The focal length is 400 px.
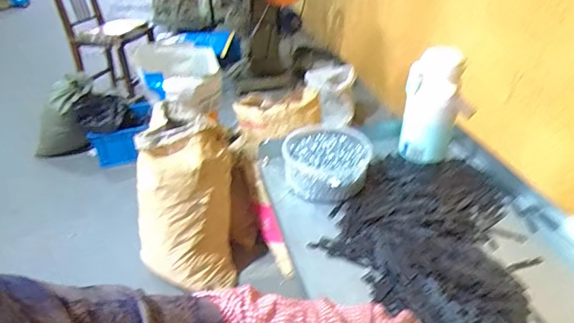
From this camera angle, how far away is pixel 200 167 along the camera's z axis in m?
1.292

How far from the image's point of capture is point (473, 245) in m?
0.568

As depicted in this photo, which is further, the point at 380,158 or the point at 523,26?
the point at 523,26

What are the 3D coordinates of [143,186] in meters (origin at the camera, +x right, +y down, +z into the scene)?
(-0.469, 0.081, 1.299)

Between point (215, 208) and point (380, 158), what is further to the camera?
point (215, 208)

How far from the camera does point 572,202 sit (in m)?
1.322

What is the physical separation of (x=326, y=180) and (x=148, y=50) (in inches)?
55.38

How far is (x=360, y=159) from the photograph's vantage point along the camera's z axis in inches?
26.67

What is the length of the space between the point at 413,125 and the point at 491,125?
1165 millimetres

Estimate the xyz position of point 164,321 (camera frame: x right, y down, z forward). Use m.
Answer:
(-0.097, 0.128, 0.317)

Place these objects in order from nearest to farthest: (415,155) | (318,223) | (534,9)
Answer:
(318,223), (415,155), (534,9)

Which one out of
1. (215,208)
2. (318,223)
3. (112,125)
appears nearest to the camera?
(318,223)

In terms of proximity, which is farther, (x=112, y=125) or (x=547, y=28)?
(x=112, y=125)

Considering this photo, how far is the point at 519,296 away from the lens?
1.632 ft

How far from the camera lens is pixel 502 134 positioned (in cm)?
166.3

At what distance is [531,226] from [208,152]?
0.956m

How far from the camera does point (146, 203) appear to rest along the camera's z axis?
4.349 ft

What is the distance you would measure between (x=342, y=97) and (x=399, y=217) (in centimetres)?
191.7

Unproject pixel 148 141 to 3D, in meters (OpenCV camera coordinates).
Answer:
(-0.447, -0.065, 1.287)

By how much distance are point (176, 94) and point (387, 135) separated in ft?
3.270

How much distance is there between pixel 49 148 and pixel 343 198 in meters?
2.160

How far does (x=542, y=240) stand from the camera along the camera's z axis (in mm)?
579

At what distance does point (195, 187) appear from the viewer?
4.297 feet
